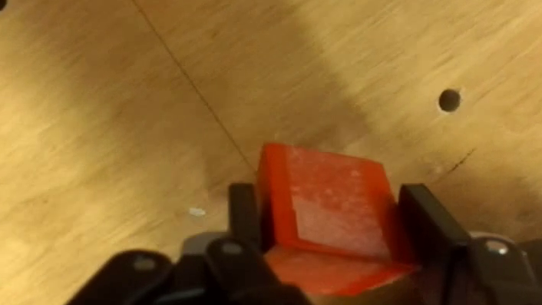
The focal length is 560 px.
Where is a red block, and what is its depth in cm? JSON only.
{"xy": [340, 252], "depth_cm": 15.1}
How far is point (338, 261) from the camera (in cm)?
15.3
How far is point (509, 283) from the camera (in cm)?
10.6
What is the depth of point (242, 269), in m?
0.116
